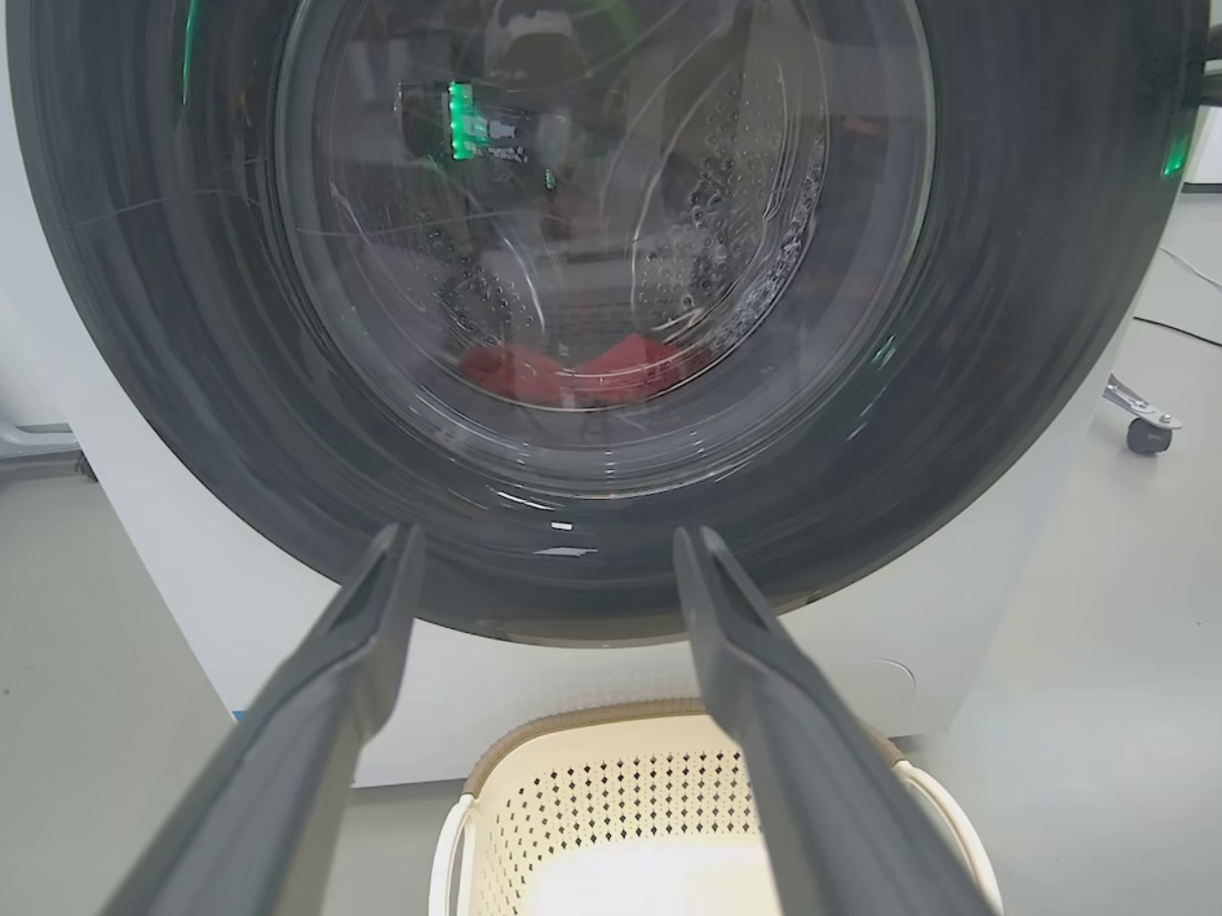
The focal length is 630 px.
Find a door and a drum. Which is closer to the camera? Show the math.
Door: at (158, 375), depth ≈ 26.8 cm
Drum: at (752, 154), depth ≈ 30.7 cm
Compare the depths: 26.8 < 30.7
Closer: door
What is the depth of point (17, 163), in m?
0.247
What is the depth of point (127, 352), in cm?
25.9
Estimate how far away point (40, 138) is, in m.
0.219
